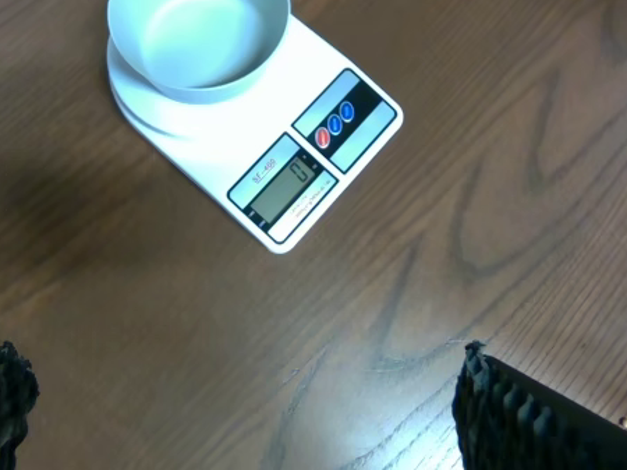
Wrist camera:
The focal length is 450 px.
Query: What left/right and up/down correction puts the white bowl @ (x=198, y=18) dead ahead of the jaws? Use a full sentence.
Result: Getting the TCP in line with the white bowl @ (x=198, y=18) takes 0.037 m left and 0.058 m up.
Query: How far must the arm move sideways so the gripper is aligned with the display @ (x=294, y=177)? Use a full sentence.
Result: The lateral move that lines the hand up with the display @ (x=294, y=177) is 0.035 m right.
Query: Is the white scale @ (x=273, y=148) to the gripper's left or to its right? Use a full sentence.
Result: In this image, the white scale @ (x=273, y=148) sits on the gripper's right.
Query: Along the approach axis, how far is the display @ (x=294, y=177) ahead of the jaws? Use a full sentence.
Result: Along where the gripper points, the separation between its tips and the display @ (x=294, y=177) is 0.247 m.
